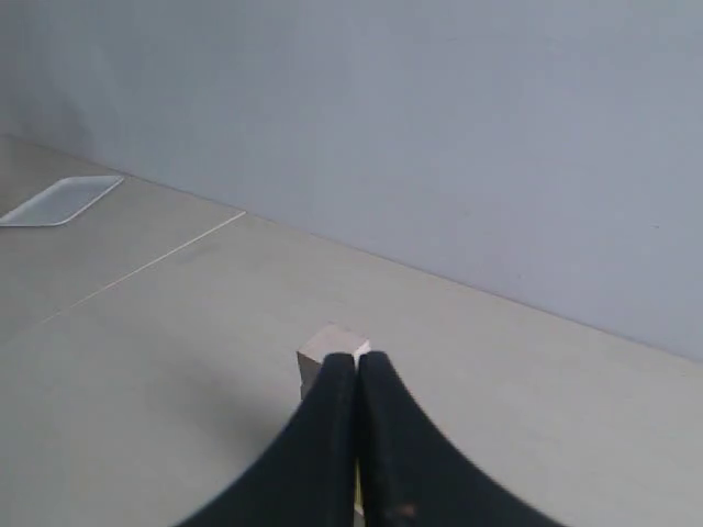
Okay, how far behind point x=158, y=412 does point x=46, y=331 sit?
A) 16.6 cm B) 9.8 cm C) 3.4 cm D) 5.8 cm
A
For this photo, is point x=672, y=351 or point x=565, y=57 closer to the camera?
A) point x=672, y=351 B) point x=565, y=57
B
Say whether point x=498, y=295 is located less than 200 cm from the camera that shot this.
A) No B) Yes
B
